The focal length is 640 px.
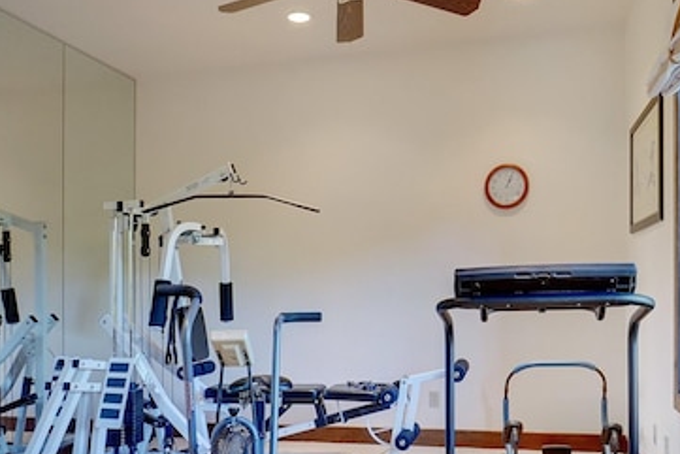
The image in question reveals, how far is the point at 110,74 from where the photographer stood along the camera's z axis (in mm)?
5204

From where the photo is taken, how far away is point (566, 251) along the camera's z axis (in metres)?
4.46

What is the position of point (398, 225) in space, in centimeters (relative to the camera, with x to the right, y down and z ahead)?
(45, -1, 481)

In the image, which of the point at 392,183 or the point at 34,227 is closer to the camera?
the point at 34,227

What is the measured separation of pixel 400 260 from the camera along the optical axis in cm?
479

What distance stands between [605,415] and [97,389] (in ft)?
9.86

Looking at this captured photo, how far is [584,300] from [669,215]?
3.77ft

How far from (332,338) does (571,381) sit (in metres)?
1.78

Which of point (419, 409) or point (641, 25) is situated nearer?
point (641, 25)

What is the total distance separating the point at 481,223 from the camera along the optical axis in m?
4.65

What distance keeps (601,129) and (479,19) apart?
1.14 m

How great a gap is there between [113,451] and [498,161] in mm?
3318

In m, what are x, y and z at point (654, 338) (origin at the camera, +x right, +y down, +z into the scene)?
(1.73, 0.61, 3.41)

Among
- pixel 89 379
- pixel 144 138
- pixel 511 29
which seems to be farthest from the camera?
pixel 144 138

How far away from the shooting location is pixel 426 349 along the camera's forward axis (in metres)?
4.69

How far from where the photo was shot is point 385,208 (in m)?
4.86

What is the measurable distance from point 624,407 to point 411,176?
2247 mm

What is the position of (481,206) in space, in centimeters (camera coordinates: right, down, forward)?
(104, -15, 466)

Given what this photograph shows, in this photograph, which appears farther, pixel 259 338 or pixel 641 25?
pixel 259 338

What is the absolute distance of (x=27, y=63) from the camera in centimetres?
434

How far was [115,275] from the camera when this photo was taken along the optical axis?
13.3ft

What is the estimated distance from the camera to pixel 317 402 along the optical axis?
12.1 ft

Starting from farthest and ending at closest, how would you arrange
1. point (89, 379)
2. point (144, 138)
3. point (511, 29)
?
point (144, 138), point (511, 29), point (89, 379)
